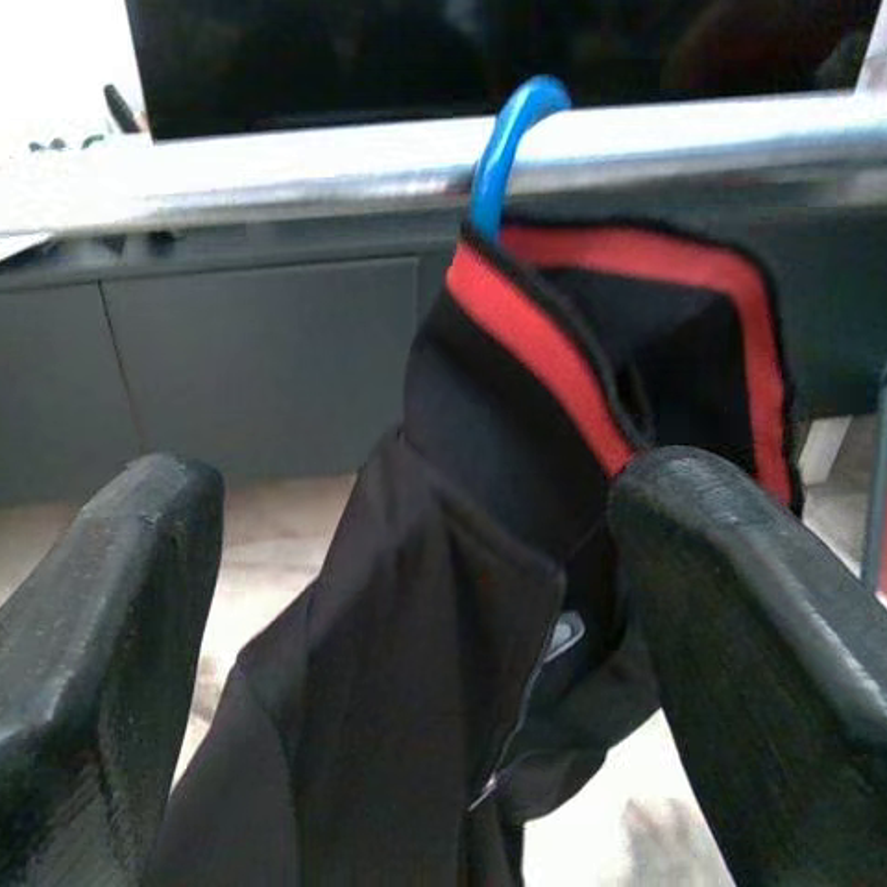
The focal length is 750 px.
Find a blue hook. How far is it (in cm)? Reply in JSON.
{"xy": [542, 97], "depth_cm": 20.7}
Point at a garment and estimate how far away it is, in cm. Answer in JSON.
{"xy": [461, 564], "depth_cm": 21.7}
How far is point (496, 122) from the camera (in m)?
0.208
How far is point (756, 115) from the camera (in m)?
0.212
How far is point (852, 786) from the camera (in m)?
0.057
